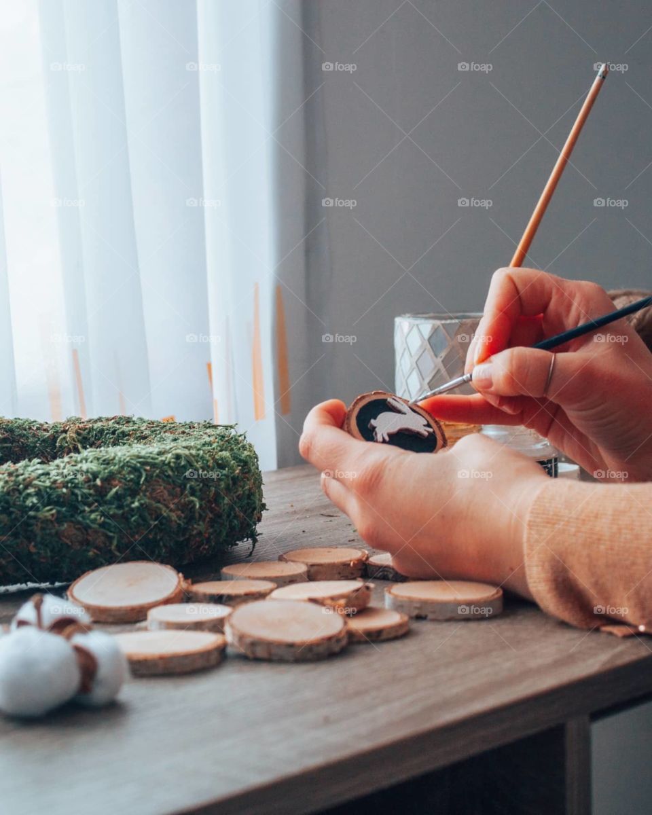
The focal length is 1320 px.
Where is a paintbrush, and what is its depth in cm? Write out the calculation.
Pixel: (534, 227)
Opposite edges: (468, 380), (606, 62)
Size in pixels = sqrt((606 - 468)**2 + (380 - 62)**2) = 347 px
True size ~ 17.0 cm
Depth = focal length * true size / size in pixels = 1320 * 17.0 / 347 = 64.7 cm
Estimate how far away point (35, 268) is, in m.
0.843
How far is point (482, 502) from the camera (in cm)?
49.7
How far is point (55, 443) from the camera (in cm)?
63.7
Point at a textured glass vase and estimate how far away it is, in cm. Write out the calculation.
Pixel: (431, 350)
Opposite edges: (396, 392), (463, 314)
Size in pixels = sqrt((463 - 396)**2 + (392 - 314)**2) = 103 px
True size ~ 5.7 cm
Depth = focal length * true size / size in pixels = 1320 * 5.7 / 103 = 73.0 cm
